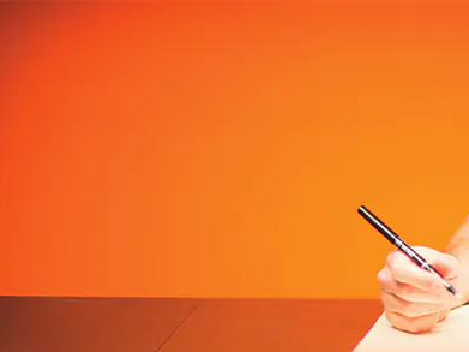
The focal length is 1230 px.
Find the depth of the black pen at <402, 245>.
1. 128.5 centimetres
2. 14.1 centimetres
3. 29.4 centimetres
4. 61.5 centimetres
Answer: 1
